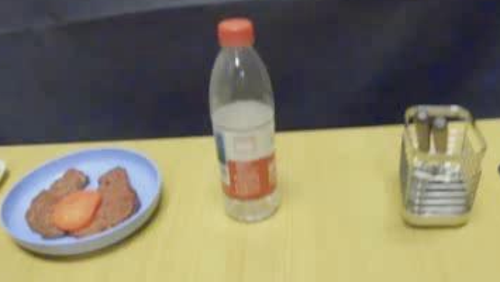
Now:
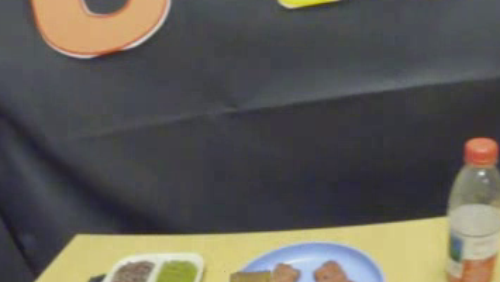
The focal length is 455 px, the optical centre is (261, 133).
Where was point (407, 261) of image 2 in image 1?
[199, 172]
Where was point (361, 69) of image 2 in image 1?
out of view
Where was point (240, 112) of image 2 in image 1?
[59, 25]
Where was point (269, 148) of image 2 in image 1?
[86, 63]
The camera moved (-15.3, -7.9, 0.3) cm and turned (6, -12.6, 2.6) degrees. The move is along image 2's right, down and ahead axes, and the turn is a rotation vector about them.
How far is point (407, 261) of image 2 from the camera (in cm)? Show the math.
Same point in image 1: (199, 172)
Lens distortion: too large to triangulate
Depth: about 59.2 cm
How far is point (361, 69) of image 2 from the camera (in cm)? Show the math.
Same point in image 1: out of view, so can't triangulate
Depth: about 73.3 cm
